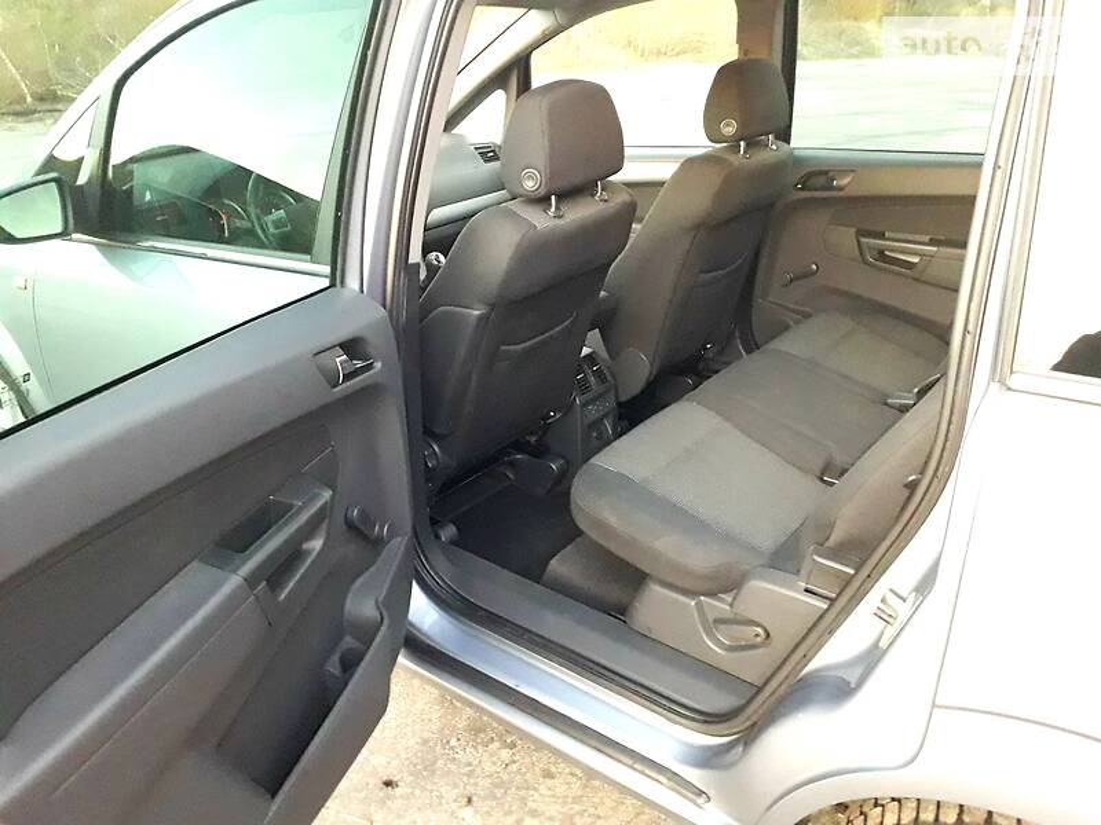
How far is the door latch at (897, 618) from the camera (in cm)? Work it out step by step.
Edge pixels: (913, 591), (878, 646)
True size: about 8.0 cm
Size in pixels = sqrt((913 - 878)^2 + (646 - 591)^2) = 65 px
Focal length: about 860 px
Distance = focal length * true size / size in pixels = 860 * 8.0 / 65 = 105.8 cm
